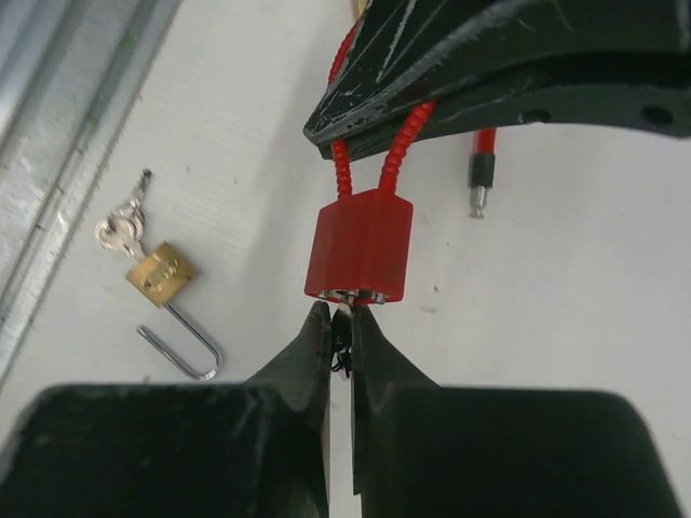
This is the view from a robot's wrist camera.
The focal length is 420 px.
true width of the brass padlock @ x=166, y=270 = 3.0cm
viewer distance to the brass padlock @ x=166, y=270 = 24.1cm
